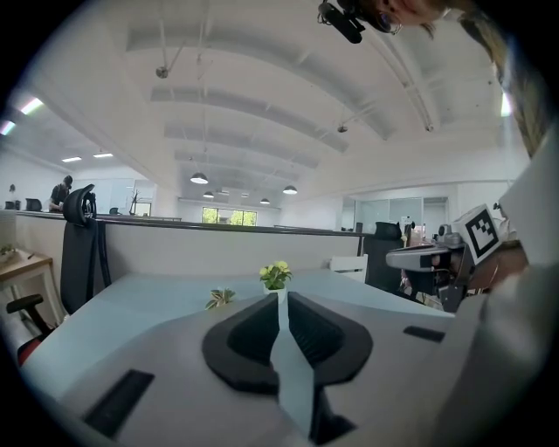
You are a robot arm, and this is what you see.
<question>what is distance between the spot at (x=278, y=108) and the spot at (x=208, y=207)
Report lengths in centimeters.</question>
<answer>460.8 cm</answer>
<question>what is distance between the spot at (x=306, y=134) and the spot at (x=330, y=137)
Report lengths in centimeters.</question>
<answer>80.9 cm</answer>
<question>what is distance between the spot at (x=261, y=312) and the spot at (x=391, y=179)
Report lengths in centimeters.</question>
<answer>403.6 cm</answer>
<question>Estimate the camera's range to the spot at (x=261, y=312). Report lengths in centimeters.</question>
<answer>8.0 cm</answer>
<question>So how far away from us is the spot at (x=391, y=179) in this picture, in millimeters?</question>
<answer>2670 mm</answer>
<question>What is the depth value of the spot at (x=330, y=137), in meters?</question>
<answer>3.444 m</answer>
